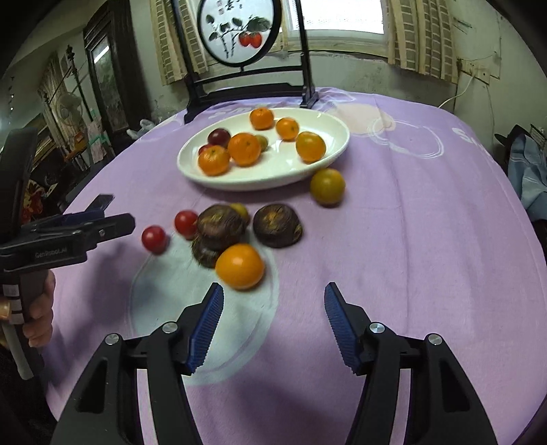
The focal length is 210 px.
Question: Along the viewing direction, how far away is pixel 202,159? (in m)
Answer: 0.256 m

Question: For this image, is pixel 124,313 less than 0.07 m away from the camera? True or false?
Answer: false

Question: Does pixel 123,330 or pixel 154,150 sit farther from the camera?
Answer: pixel 154,150

Question: For this image, determine the depth of pixel 209,260. (in m)
Answer: 0.177 m

Question: Is it the case that pixel 159,293 is closer to the camera than pixel 217,72? True or false?
Answer: true

Question: How far off is pixel 154,150 from pixel 217,72? (in m)
Answer: 0.961 m

